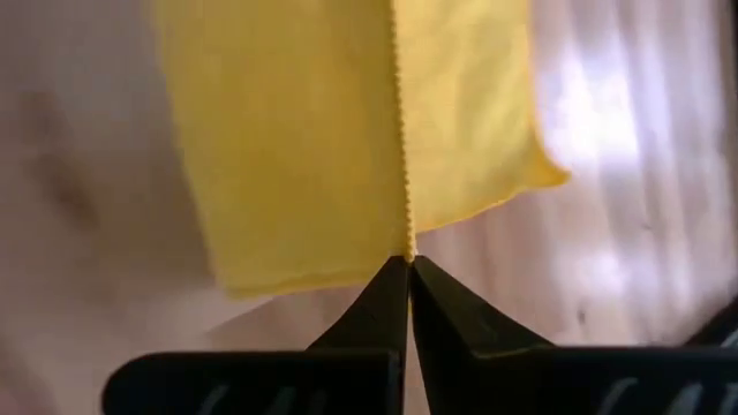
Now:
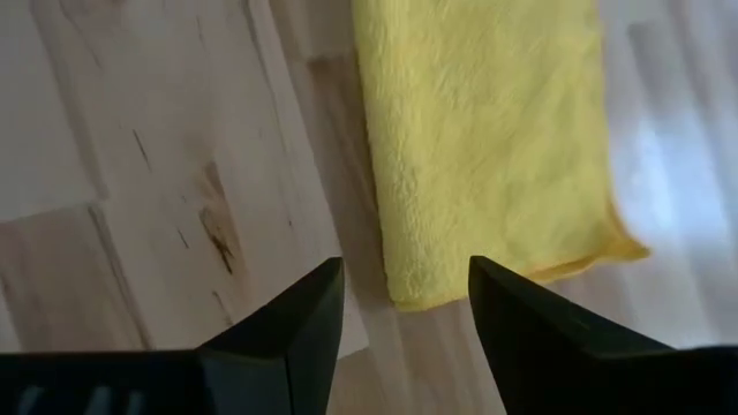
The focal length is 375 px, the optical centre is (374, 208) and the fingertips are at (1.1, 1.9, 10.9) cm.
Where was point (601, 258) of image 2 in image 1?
[522, 188]
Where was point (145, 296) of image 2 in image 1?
out of view
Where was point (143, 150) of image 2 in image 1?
out of view
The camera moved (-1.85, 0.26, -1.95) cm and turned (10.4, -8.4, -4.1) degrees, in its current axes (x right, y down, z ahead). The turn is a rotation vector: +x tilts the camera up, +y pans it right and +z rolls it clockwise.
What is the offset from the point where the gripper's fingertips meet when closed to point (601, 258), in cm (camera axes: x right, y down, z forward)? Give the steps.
Same point in image 1: (522, 188)
Lens distortion: small, but the shift is too small to rely on once the turn is undone
Depth by eye ~ 23.0 cm
Right of the camera ~ 14.1 cm
Down from the camera ~ 3.1 cm
From the fingertips = (right, down, depth) - fingertips = (14.1, 3.1, 23.0) - (1.1, 1.9, 10.9) = (13.0, 1.2, 12.1) cm
Between the fingers? no
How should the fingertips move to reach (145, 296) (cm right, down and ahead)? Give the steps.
Same point in image 1: out of view, so can't triangulate
Depth by eye ~ 15.9 cm
Right of the camera = (x - centre x) * depth / focal length = (145 - 374) * 15.9 / 375 = -9.7 cm
Down from the camera = (y - centre y) * depth / focal length = (296 - 208) * 15.9 / 375 = 3.7 cm
From the fingertips = (right, down, depth) - fingertips = (-9.7, 3.7, 15.9) - (1.1, 1.9, 10.9) = (-10.8, 1.8, 5.0) cm
Between the fingers? no
